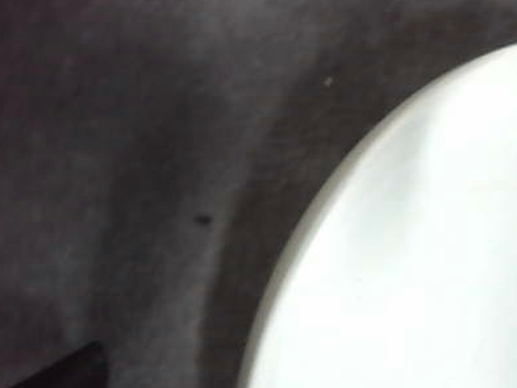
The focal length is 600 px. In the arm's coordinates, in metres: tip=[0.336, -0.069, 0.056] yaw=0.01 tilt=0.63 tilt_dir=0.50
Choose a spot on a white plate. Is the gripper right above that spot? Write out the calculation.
White plate: at (478, 329)
Going straight down, the gripper lands at: (267, 322)
Gap right in the picture ≈ 0.083 m
Gap up in the picture ≈ -0.017 m
Picture right, in the arm's axes = (cos(yaw), sin(yaw)) = (cos(0.01), sin(0.01)) = (1.000, 0.010)
Picture up, in the arm's axes = (-sin(yaw), cos(yaw)) = (-0.010, 1.000)
Move = gap right × picture right + gap up × picture up = 0.083 × (1.000, 0.010) + (-0.017) × (-0.010, 1.000) = (0.083, -0.016) m
Goal = tip + move = (0.336, -0.069) + (0.083, -0.016) = (0.419, -0.085) m
Length of the move = √(0.083² + (-0.016)²) = 0.085 m
Lined up (within 0.02 m)? 0.085 ≥ 0.02, so no
